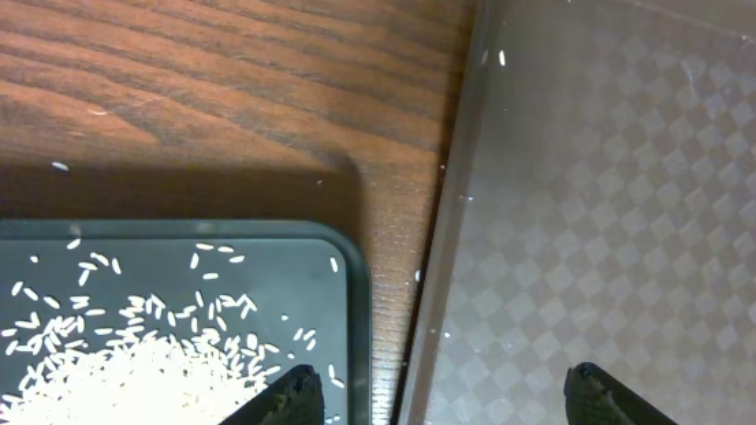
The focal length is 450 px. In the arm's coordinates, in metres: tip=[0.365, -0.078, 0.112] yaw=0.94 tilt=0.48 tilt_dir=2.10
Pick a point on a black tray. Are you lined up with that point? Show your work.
Black tray: pixel (298, 290)
Where the gripper would land: (388, 295)
Offset right in the picture: about -0.041 m
Offset up in the picture: about 0.004 m
Picture right, in the arm's axes = (cos(yaw), sin(yaw)) = (cos(0.94), sin(0.94)) = (0.590, 0.808)
Picture up, in the arm's axes = (-sin(yaw), cos(yaw)) = (-0.808, 0.590)
Move = offset right * picture right + offset up * picture up = -0.041 * (0.590, 0.808) + 0.004 * (-0.808, 0.590) = (-0.027, -0.031) m
Goal = tip + move = (0.365, -0.078) + (-0.027, -0.031) = (0.338, -0.109) m
Distance to move = sqrt((-0.027)^2 + (-0.031)^2) = 0.041 m
Lined up (within 0.02 m)? 0.041 >= 0.02, so no
